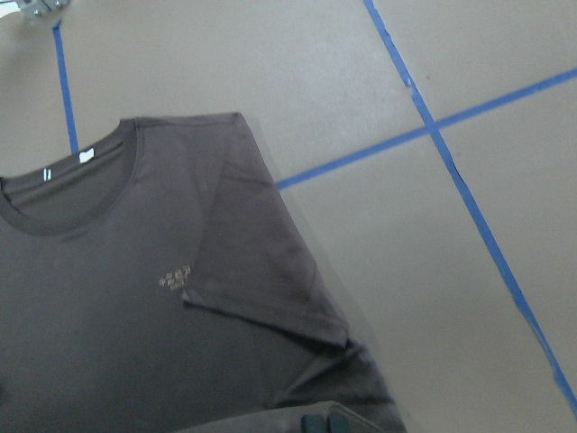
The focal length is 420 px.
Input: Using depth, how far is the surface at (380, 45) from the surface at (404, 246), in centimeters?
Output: Close to 24.0 centimeters.
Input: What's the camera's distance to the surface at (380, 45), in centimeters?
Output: About 48.4 centimeters from the camera.
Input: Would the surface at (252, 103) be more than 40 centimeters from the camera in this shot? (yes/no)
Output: yes
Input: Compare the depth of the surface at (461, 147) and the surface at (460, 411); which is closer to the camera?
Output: Going with the surface at (460, 411).
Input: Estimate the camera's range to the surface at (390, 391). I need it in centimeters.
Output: About 37.3 centimeters.
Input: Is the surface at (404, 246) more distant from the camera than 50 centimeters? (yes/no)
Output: no
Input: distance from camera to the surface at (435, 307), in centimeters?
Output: That's 38.8 centimeters.
